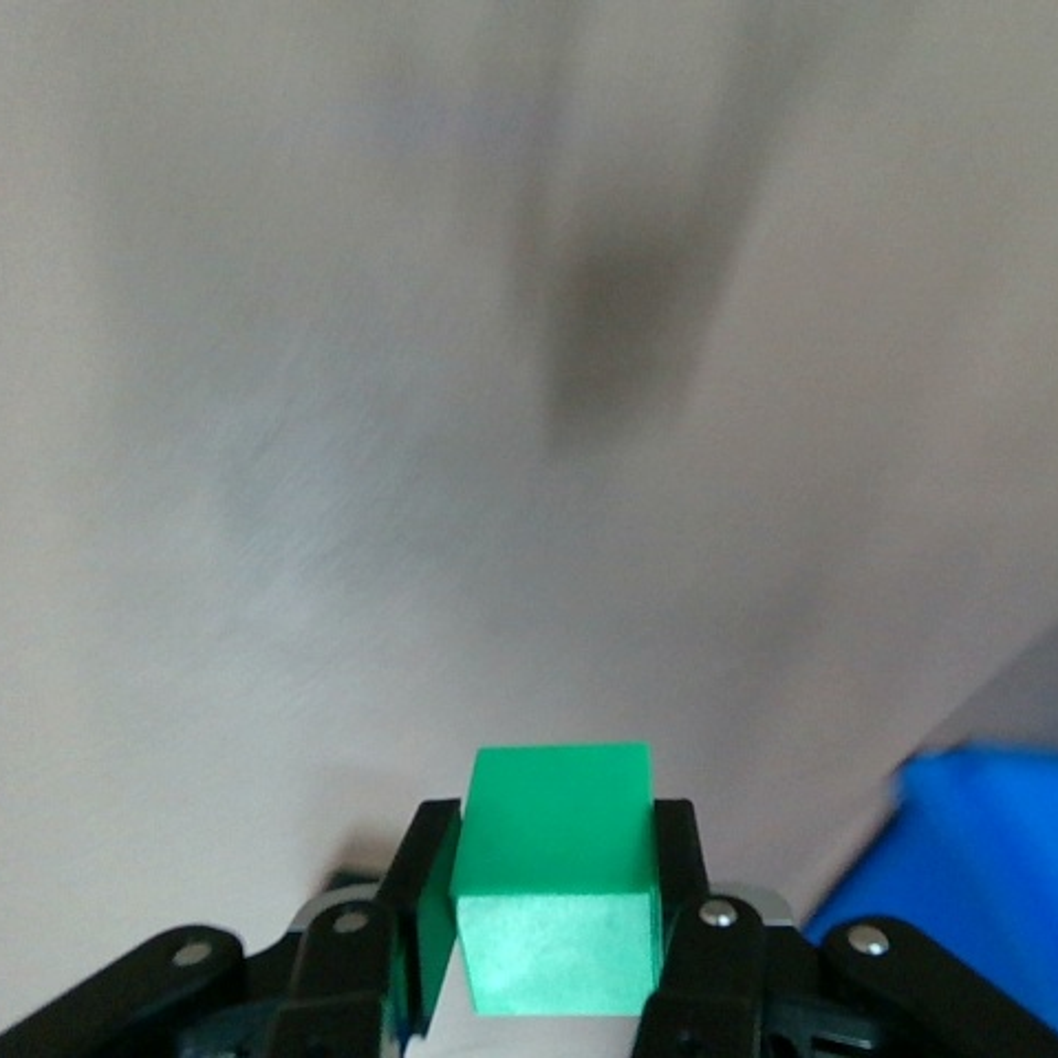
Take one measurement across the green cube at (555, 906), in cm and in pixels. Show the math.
Real size ≈ 4.9 cm
Edge pixels: (551, 745), (559, 1014)
Size in pixels = √((559 - 551)² + (1014 - 745)²) = 269 px
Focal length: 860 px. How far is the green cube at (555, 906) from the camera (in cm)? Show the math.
Distance = focal length × real size / size in pixels = 860 × 4.9 / 269 = 15.7 cm
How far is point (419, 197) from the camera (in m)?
0.20
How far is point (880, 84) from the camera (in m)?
0.20
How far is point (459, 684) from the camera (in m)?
0.30
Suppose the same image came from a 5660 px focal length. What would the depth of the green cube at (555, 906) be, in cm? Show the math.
Distance = focal length × real size / size in pixels = 5660 × 4.9 / 269 = 103.1 cm
